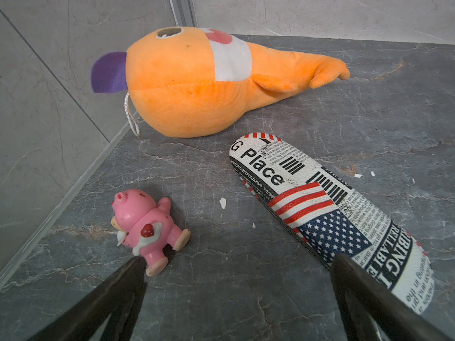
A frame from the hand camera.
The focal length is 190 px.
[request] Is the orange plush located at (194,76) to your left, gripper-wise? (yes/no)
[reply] yes
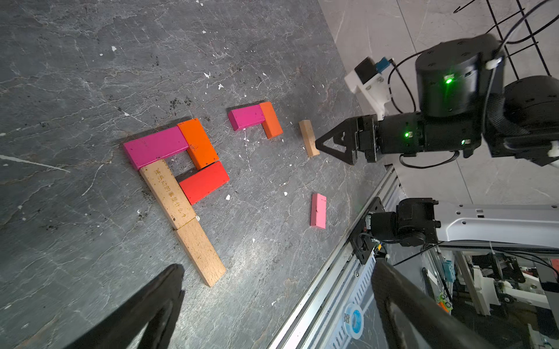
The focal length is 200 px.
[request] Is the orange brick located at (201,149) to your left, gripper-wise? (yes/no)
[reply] yes
